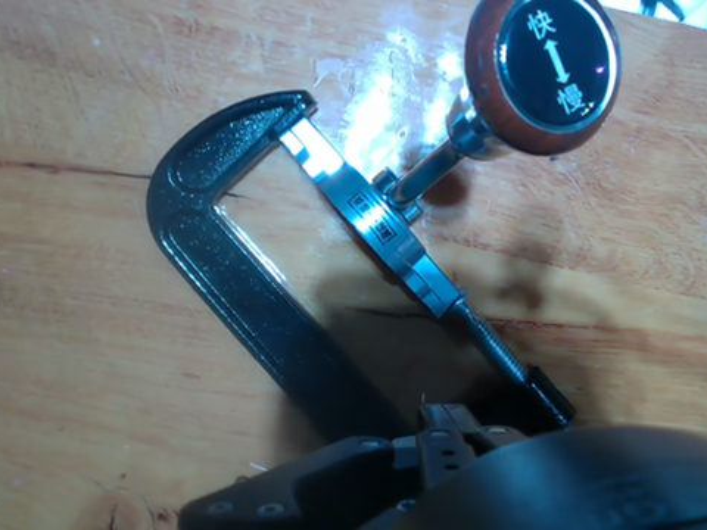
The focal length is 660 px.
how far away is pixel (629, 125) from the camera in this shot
43.2 centimeters
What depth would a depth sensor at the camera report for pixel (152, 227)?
42.2 centimeters
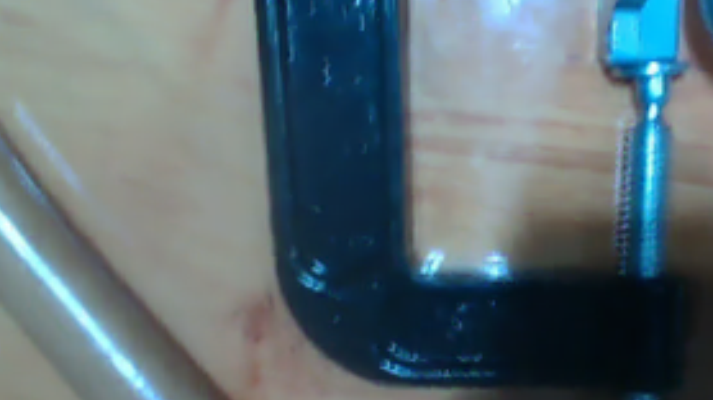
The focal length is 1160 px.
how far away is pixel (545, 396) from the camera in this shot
39.3 centimeters
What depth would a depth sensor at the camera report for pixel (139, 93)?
39.7 centimeters
